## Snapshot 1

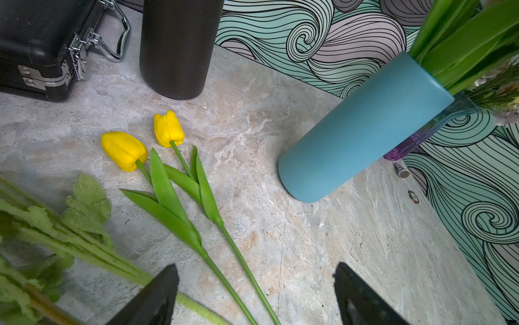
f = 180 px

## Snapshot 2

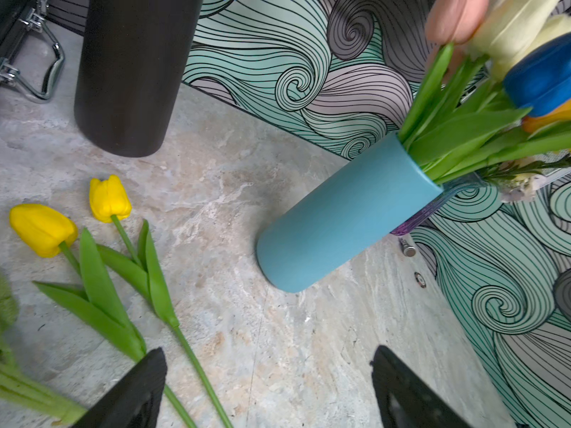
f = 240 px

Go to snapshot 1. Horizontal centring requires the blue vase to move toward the left.
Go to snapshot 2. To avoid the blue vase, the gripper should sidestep left.
